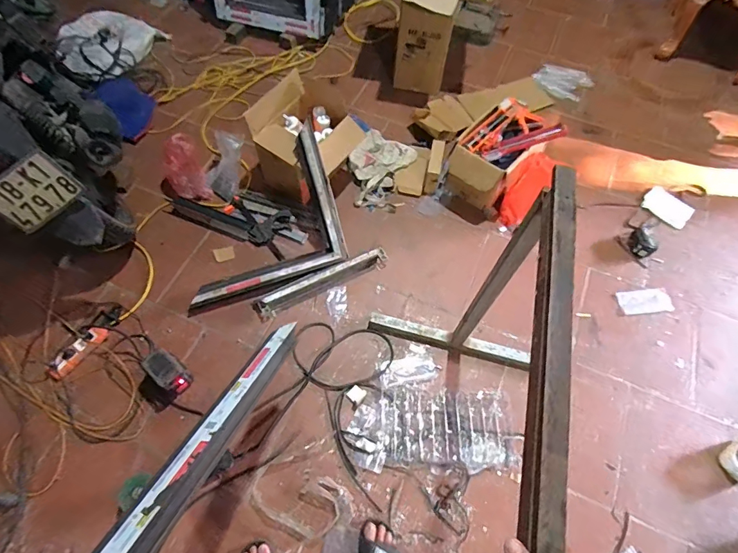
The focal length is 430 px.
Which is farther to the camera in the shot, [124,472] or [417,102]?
[417,102]

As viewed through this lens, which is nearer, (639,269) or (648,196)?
(639,269)

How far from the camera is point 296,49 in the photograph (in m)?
2.18

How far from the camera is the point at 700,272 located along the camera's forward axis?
1.63 m

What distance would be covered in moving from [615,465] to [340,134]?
145.3 centimetres

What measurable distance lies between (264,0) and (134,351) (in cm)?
200.1

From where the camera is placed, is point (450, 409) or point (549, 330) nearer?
point (549, 330)

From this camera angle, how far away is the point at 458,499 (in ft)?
4.08

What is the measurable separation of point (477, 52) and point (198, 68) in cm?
141.1

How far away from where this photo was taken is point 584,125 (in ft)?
6.97

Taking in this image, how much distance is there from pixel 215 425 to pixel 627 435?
1.26m

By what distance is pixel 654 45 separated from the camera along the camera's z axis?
2229 mm

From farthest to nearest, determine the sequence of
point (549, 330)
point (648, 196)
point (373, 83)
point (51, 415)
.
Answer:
point (373, 83) > point (648, 196) > point (51, 415) > point (549, 330)

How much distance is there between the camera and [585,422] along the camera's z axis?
4.466 feet

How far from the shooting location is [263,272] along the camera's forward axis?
1.52 metres

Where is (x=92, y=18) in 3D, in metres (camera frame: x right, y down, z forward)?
(-1.434, -1.340, 2.210)

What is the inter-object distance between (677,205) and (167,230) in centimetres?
208.5

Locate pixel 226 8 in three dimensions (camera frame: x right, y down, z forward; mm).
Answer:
(-750, -1411, 2243)

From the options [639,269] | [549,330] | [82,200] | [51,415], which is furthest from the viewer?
[639,269]

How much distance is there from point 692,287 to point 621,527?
920 millimetres

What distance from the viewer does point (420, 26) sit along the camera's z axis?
1822 mm

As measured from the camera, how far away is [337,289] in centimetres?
155.9

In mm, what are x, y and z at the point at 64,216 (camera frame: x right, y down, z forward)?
(-828, -163, 1157)
